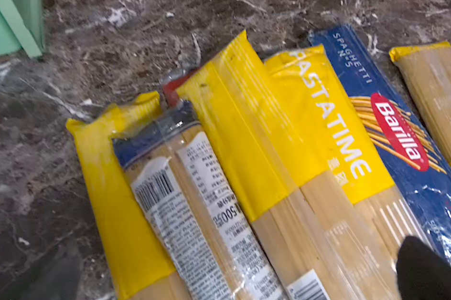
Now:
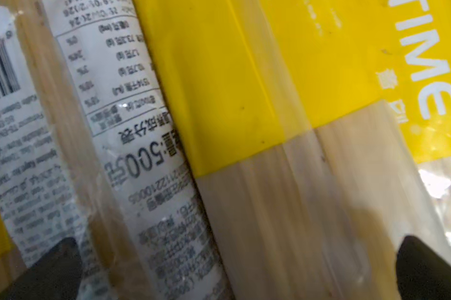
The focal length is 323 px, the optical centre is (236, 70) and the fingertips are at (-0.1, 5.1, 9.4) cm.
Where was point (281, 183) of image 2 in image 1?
[289, 215]
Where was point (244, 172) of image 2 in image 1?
[272, 213]
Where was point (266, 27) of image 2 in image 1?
[271, 147]
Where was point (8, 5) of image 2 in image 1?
[164, 155]
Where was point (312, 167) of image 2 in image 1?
[302, 206]
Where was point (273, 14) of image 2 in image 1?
[273, 140]
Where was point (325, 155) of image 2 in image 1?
[306, 199]
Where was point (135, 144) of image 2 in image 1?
[224, 207]
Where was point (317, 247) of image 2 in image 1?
[310, 241]
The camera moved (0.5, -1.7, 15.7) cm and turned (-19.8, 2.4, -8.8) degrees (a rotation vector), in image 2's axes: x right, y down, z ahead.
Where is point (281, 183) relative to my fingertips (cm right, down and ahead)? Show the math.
Match in image 1: (289, 215)
Lens distortion: small, but non-square pixels can throw off triangulation
Depth ≈ 10.2 cm
Right of the camera ≈ 1.4 cm
Down from the camera ≈ 3.4 cm
Offset = (right, down, depth) − fingertips = (1.4, 3.4, 10.2) − (-0.1, 5.1, 9.4) = (1.5, -1.7, 0.8) cm
Would closing now pinch that exact spot? maybe
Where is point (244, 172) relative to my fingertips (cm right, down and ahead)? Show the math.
Match in image 1: (272, 213)
Lens distortion: small, but non-square pixels can throw off triangulation
Depth ≈ 10.6 cm
Right of the camera ≈ 0.3 cm
Down from the camera ≈ 3.2 cm
Offset = (right, down, depth) − fingertips = (0.3, 3.2, 10.6) − (-0.1, 5.1, 9.4) = (0.4, -1.9, 1.2) cm
Would closing now pinch that exact spot? no
